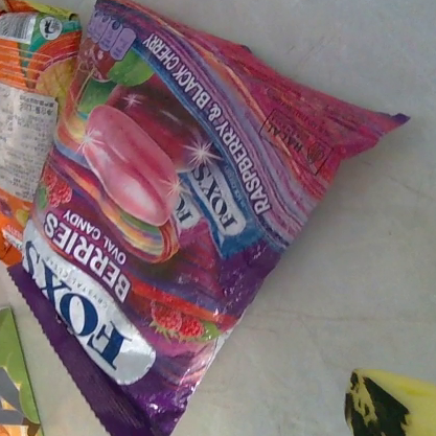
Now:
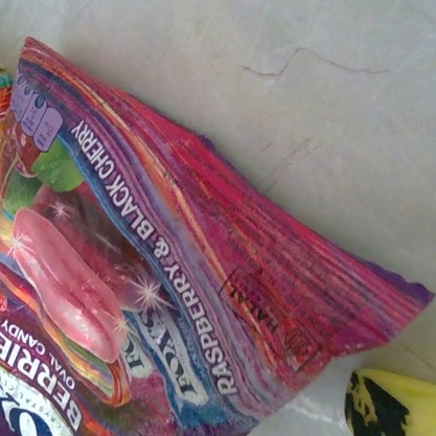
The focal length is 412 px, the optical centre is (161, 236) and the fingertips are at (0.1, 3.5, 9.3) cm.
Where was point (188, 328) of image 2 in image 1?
[232, 172]
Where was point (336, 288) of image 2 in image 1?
[343, 115]
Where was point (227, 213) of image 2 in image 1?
[265, 81]
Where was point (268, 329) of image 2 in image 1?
[295, 150]
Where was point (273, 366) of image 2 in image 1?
[298, 175]
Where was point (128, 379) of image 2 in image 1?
[177, 232]
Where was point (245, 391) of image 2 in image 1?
[276, 205]
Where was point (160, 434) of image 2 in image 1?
[202, 273]
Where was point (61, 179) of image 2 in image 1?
[133, 77]
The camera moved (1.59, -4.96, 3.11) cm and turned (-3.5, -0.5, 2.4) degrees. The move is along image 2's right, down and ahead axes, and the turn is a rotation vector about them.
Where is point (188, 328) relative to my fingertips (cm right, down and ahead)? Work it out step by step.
Same point in image 1: (232, 172)
Lens distortion: small
Corrected for the turn = (232, 172) rotated by (3.5, 0.5, -2.4) degrees = (233, 143)
Parallax in y = 143 - 328 = -185 px
Pixels from centre = 143 - 236 = -93 px
Depth = (focal length * move down - pixels from centre * move ahead) / parallax = (412 * (-4.96) - (-93) * 3.11) / (-185) = (-2043.52 - (-289.23)) / (-185) = -1754.29 / (-185) = 9.5 cm
Right of the camera = (x - centre x) * depth / focal length = (188 - 161) * 9.5 / 412 = 0.6 cm
Down from the camera = (y - centre y) * depth / focal length = (328 - 236) * 9.5 / 412 = 2.1 cm
From the fingertips = (right, down, depth) - fingertips = (0.6, 2.1, 9.5) - (0.1, 3.5, 9.3) = (0.5, -1.4, 0.2) cm
Would the fingertips close on that exact spot? maybe
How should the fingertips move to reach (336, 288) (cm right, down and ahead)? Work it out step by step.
Same point in image 1: (343, 115)
Lens distortion: small
Corrected for the turn = (343, 115) rotated by (3.5, 0.5, -2.4) degrees = (345, 79)
Parallax in y = 79 - 288 = -209 px
Pixels from centre = 79 - 236 = -157 px
Depth = (focal length * move down - pixels from centre * move ahead) / parallax = (412 * (-4.96) - (-157) * 3.11) / (-209) = (-2043.52 - (-488.27)) / (-209) = -1555.25 / (-209) = 7.4 cm
Right of the camera = (x - centre x) * depth / focal length = (336 - 161) * 7.4 / 412 = 3.1 cm
Down from the camera = (y - centre y) * depth / focal length = (288 - 236) * 7.4 / 412 = 0.9 cm
From the fingertips = (right, down, depth) - fingertips = (3.1, 0.9, 7.4) - (0.1, 3.5, 9.3) = (3.0, -2.6, -1.9) cm
Would the fingertips close on that exact spot? no
